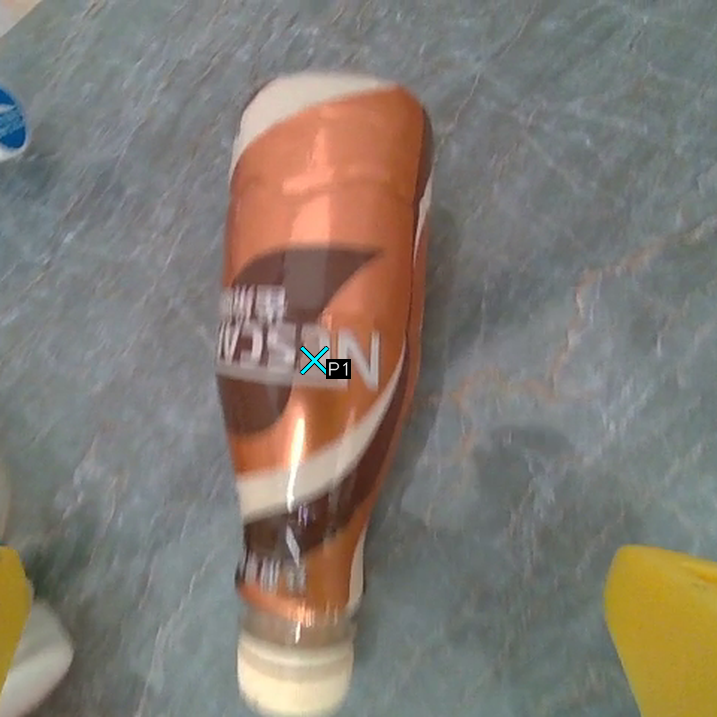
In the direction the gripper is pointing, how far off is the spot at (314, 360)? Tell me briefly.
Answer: Roughly 5.3 centimeters.
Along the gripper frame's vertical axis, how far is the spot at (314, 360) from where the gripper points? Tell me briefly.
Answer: Roughly 1.2 centimeters up.
